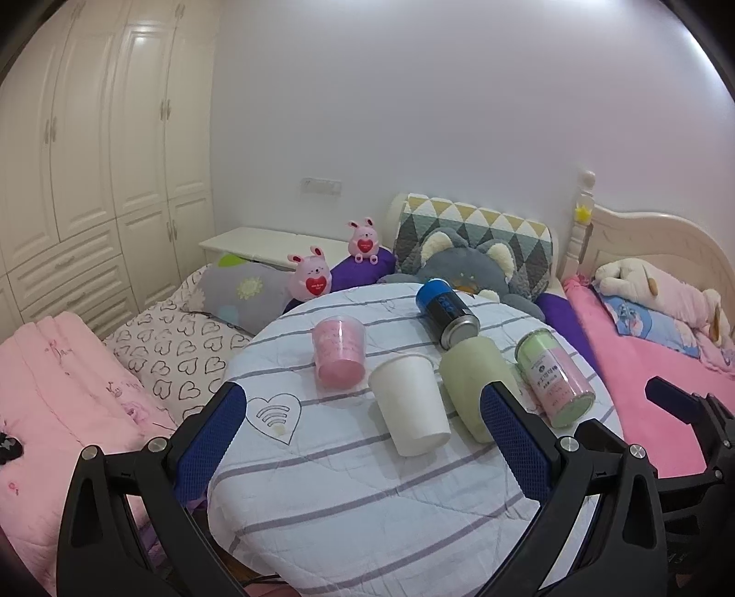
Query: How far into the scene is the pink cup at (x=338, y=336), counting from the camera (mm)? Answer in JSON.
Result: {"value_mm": 319}
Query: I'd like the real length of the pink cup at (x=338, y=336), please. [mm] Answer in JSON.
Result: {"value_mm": 86}
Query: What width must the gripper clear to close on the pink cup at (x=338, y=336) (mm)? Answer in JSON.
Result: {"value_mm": 56}
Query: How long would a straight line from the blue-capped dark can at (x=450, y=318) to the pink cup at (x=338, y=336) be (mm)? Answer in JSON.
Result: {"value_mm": 160}
